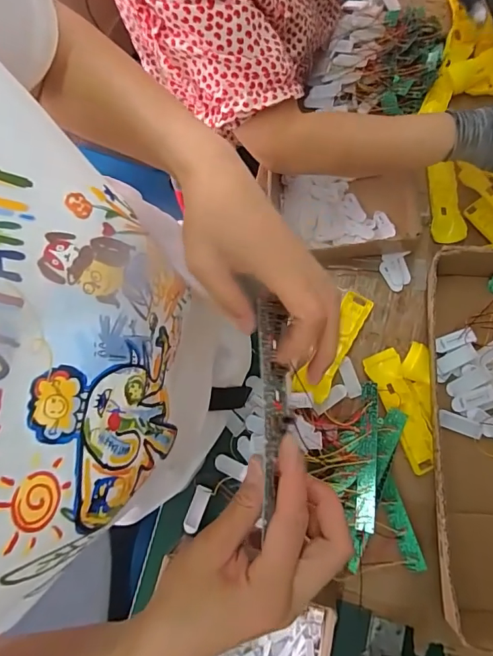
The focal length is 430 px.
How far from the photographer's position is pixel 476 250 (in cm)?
50.4

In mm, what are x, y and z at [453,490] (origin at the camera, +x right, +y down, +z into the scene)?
(257, 192, 521)

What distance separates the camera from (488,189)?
584 millimetres

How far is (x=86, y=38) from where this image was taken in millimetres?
322

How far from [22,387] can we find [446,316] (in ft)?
1.750

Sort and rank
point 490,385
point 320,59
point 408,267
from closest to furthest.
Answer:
point 490,385 → point 408,267 → point 320,59

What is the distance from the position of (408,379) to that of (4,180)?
1.720ft

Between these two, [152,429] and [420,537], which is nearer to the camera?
[152,429]

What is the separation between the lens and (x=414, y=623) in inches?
21.78

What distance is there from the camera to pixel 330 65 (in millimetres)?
658

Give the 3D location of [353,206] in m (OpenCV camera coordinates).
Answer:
(0.172, -0.194, 0.634)

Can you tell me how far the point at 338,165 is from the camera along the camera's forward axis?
50.4cm

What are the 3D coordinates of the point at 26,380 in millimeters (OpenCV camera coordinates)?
(-97, 21, 220)

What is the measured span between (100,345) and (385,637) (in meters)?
0.541

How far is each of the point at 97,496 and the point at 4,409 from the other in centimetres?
6.7

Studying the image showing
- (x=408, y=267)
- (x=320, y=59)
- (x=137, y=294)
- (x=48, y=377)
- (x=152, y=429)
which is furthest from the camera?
(x=320, y=59)

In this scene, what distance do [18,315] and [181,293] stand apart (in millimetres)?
104

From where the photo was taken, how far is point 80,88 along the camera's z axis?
12.03 inches

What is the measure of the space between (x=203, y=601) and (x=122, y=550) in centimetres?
69.5

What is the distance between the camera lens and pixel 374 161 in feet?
1.601

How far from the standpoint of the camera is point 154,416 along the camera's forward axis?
29.6 centimetres

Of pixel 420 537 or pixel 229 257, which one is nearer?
pixel 229 257
